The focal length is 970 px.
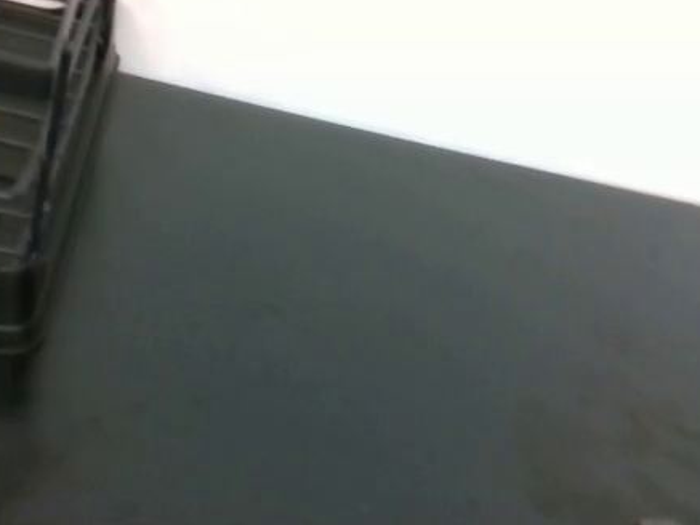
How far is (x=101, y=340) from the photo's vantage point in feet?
1.437

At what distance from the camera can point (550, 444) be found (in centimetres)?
48.0

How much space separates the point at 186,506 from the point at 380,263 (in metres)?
0.211

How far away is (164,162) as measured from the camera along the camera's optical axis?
0.559 meters

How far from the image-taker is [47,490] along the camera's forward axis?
37.0 cm

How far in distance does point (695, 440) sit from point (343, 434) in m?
0.201

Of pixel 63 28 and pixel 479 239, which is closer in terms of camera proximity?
pixel 63 28

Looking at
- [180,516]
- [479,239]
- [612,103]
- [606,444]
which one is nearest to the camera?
[180,516]

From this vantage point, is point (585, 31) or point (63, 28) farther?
point (585, 31)

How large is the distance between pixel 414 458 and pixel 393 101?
30.5 centimetres

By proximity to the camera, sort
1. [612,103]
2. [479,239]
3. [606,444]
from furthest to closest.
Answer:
1. [612,103]
2. [479,239]
3. [606,444]

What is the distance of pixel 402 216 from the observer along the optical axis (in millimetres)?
594

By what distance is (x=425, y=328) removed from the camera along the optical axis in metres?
0.518

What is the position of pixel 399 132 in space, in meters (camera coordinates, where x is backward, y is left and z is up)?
(-0.687, -0.034, 0.091)

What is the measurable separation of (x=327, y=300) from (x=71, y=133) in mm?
157

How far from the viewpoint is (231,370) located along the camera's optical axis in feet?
1.476

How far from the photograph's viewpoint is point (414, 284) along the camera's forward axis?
546 mm

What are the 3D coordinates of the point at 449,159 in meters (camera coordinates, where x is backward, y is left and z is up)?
(-0.667, -0.067, 0.069)

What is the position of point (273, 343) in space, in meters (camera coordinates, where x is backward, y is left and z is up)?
(-0.473, 0.038, -0.040)

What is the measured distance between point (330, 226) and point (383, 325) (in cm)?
8.2

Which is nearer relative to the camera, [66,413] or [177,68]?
[66,413]

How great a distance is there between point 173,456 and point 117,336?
0.235 feet

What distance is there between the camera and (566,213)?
659 millimetres
